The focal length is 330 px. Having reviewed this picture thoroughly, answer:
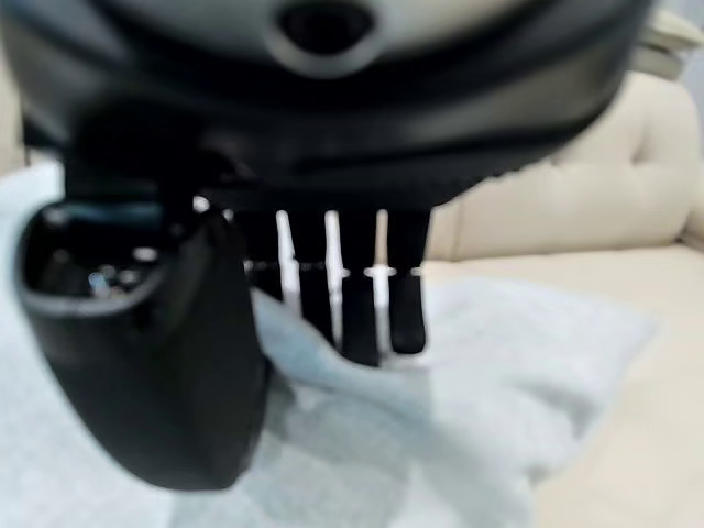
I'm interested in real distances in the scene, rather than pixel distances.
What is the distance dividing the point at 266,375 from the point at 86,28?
87mm

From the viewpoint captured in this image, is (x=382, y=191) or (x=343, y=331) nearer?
(x=382, y=191)

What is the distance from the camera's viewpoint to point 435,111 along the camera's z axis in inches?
2.02

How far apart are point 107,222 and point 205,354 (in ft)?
0.095

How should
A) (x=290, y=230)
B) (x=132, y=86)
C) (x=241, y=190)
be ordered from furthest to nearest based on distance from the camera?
(x=290, y=230), (x=241, y=190), (x=132, y=86)

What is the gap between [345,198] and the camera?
7.7cm

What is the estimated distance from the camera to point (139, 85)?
0.152 ft

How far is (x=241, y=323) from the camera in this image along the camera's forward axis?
73 mm

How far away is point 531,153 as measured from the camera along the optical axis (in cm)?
5.9

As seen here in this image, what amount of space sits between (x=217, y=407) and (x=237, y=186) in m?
0.044

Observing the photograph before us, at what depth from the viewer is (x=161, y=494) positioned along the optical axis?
0.141 meters

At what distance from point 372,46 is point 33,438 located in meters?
0.224

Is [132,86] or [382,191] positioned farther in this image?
[382,191]

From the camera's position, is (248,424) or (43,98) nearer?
(43,98)

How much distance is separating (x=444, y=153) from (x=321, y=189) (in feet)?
0.084

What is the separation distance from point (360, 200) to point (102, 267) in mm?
52

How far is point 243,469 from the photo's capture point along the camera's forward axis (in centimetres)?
7.8

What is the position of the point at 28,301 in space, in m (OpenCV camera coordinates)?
(-0.047, 0.004, 0.048)

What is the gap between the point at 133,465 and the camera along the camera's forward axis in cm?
6.3

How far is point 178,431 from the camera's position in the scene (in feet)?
0.198

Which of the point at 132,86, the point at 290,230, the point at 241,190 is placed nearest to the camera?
the point at 132,86

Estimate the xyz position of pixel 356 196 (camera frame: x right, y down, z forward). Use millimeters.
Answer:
(1, -18, 76)

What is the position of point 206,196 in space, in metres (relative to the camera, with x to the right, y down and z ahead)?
(-0.029, -0.016, 0.066)
